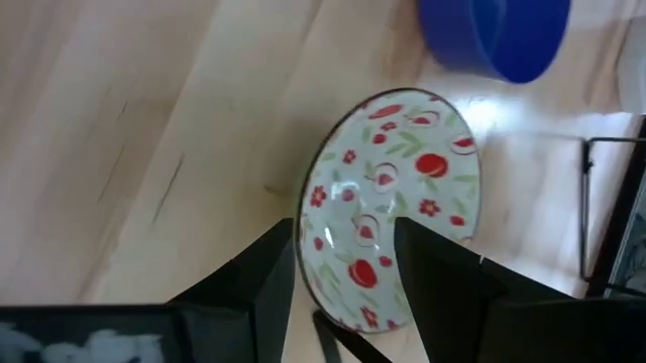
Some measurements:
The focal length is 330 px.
offset to the blue bowl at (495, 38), gripper frame: Right by 12.4 cm, up by 7.0 cm and forward by 17.7 cm
